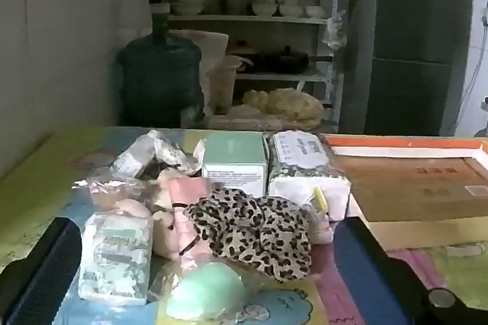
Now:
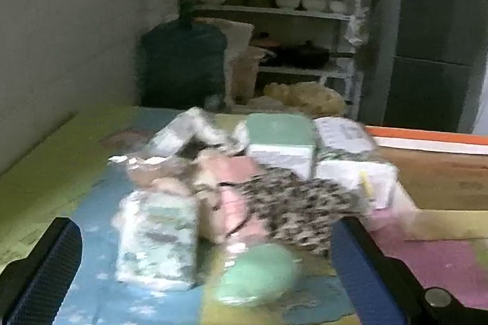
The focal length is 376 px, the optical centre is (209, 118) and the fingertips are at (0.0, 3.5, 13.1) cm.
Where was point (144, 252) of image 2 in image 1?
[101, 272]
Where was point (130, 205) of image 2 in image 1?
[89, 228]
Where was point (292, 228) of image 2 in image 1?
[236, 247]
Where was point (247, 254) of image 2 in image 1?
[196, 272]
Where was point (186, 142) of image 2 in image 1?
[146, 164]
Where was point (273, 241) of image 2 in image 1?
[218, 259]
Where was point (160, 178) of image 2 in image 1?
[121, 199]
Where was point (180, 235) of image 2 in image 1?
[134, 255]
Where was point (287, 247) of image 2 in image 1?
[233, 264]
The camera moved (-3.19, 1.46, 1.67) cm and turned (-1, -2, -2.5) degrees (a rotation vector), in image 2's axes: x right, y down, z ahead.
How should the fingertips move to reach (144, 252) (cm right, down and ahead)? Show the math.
Same point in image 1: (101, 272)
Lens distortion: too large to triangulate
Depth ≈ 25.0 cm
Right of the camera ≈ -4.6 cm
Down from the camera ≈ 9.4 cm
From the fingertips = (right, down, depth) - fingertips = (-4.6, 9.4, 25.0) - (0.0, 3.5, 13.1) = (-4.6, 5.9, 11.9) cm
Between the fingers? no
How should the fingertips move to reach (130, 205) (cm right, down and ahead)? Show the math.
Same point in image 1: (89, 228)
Lens distortion: too large to triangulate
Depth ≈ 27.8 cm
Right of the camera ≈ -6.0 cm
Down from the camera ≈ 6.7 cm
From the fingertips = (right, down, depth) - fingertips = (-6.0, 6.7, 27.8) - (0.0, 3.5, 13.1) = (-6.0, 3.2, 14.7) cm
Between the fingers? no
